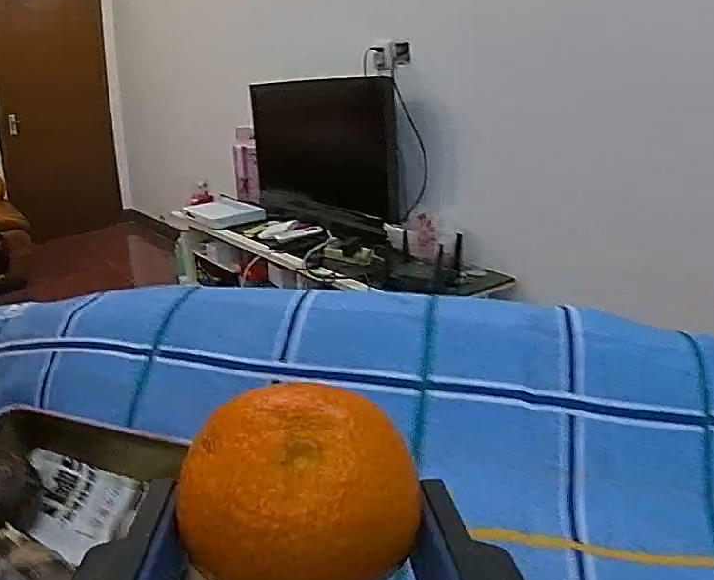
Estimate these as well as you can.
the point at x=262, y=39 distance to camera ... 92 in
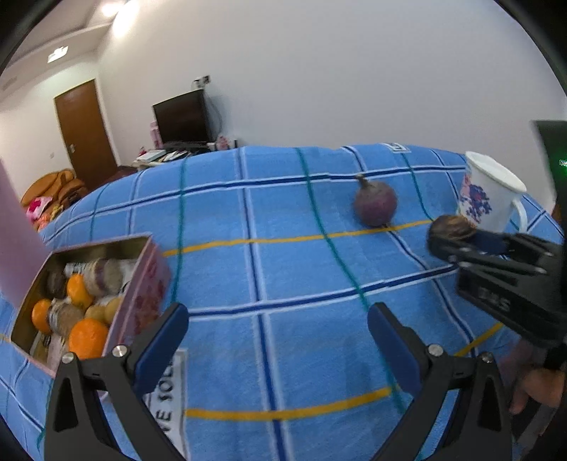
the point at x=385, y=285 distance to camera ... 7 in
